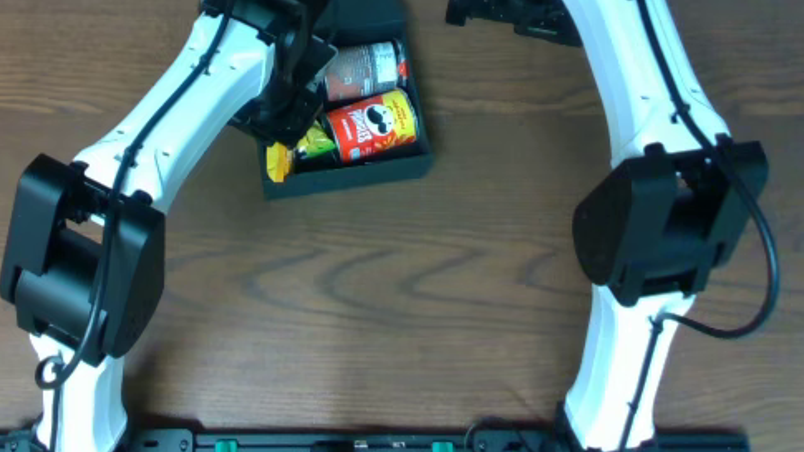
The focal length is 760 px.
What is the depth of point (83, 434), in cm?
61.9
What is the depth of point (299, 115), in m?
0.759
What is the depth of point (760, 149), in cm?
48.6
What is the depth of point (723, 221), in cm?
50.7
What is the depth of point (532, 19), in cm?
73.6
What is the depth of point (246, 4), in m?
0.588
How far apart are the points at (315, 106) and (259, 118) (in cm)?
6.2
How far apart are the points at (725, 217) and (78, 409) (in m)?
0.491
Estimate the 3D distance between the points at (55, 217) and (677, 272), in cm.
43.8
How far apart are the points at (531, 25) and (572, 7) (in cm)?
16.5
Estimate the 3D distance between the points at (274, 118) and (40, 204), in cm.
31.0
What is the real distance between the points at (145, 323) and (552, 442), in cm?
40.9
